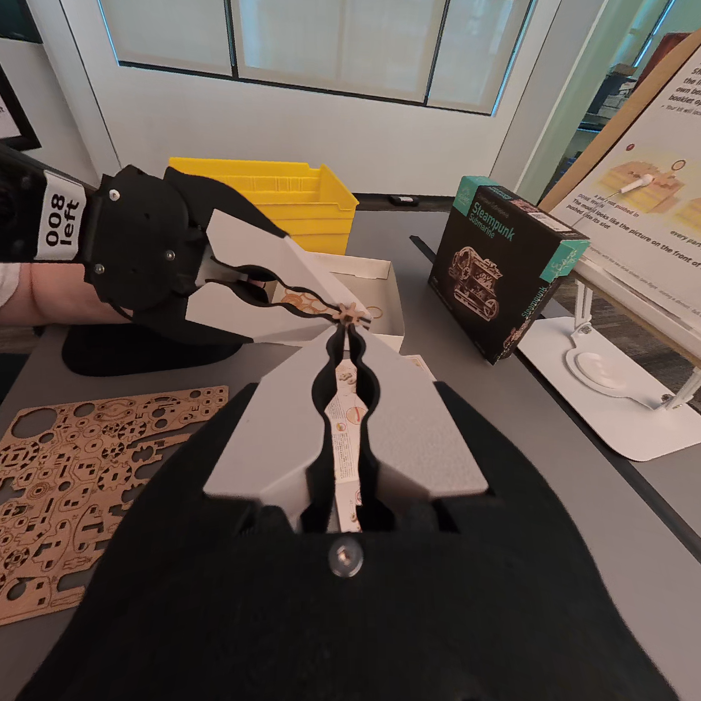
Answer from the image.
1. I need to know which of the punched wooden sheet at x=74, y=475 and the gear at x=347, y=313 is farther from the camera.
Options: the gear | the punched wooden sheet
the punched wooden sheet
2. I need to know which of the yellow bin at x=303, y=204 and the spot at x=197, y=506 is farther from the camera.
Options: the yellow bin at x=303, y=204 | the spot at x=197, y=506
the yellow bin at x=303, y=204
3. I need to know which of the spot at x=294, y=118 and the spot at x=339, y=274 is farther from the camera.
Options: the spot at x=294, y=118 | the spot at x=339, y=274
the spot at x=294, y=118
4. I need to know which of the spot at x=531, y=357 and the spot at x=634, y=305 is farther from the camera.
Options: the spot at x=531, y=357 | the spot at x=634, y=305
the spot at x=531, y=357
